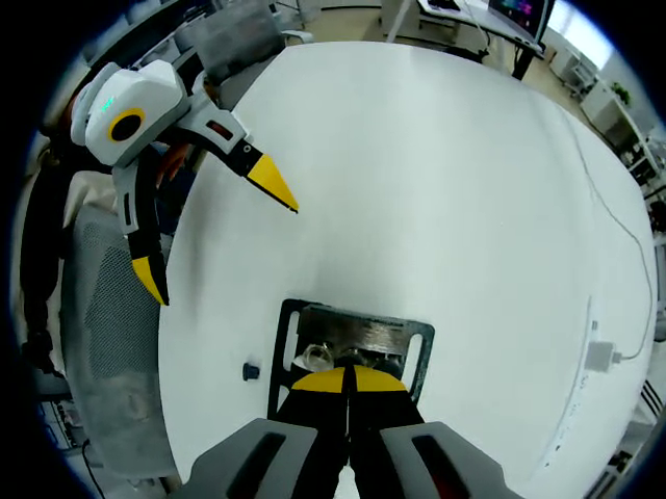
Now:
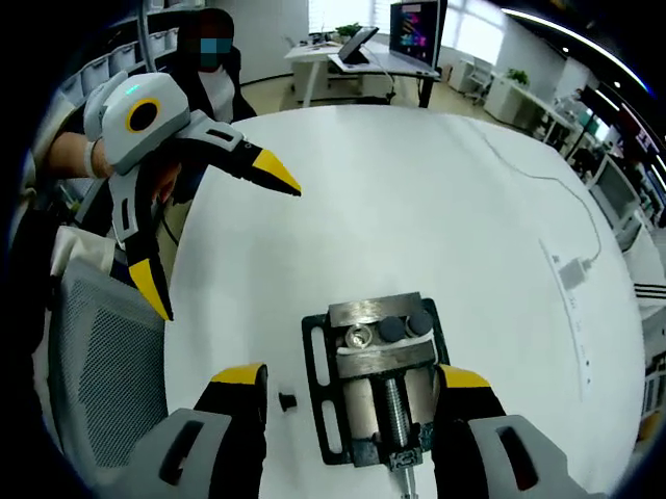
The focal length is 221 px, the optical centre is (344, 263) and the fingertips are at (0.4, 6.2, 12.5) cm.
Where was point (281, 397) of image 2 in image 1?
[245, 367]
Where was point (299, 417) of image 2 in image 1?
[257, 388]
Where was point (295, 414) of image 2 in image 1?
[254, 385]
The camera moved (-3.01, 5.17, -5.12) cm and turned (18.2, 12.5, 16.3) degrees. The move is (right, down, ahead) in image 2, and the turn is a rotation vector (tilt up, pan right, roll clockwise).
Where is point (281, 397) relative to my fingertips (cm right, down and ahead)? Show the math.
In image 1: (245, 367)
Lens distortion: significant, but it mostly cancels in the depth
Corrected for the turn = (245, 367) rotated by (-18.2, -12.5, -16.3) degrees = (202, 545)
Disparity in y = 545 − 397 = 148 px
Pixels from centre = 545 − 263 = 282 px
Depth = (focal length × move down − pixels from centre × move ahead) / disparity = (221 × 5.17 − 282 × (-5.12)) / 148 = (1142.57 − (-1443.84)) / 148 = 2586.41 / 148 = 17.5 cm
Right of the camera ≈ -6.0 cm
Down from the camera ≈ 12.7 cm
From the fingertips = (right, down, depth) − fingertips = (-6.0, 12.7, 17.5) − (0.4, 6.2, 12.5) = (-6.4, 6.5, 5.0) cm
Would closing now pinch that exact spot? no
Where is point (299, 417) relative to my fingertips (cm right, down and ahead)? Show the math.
In image 1: (257, 388)
Lens distortion: too large to triangulate
Depth by eye ≈ 16.3 cm
Right of the camera ≈ -4.2 cm
Down from the camera ≈ 14.1 cm
From the fingertips = (right, down, depth) − fingertips = (-4.2, 14.1, 16.3) − (0.4, 6.2, 12.5) = (-4.6, 7.9, 3.8) cm
Would closing now pinch that exact spot? no
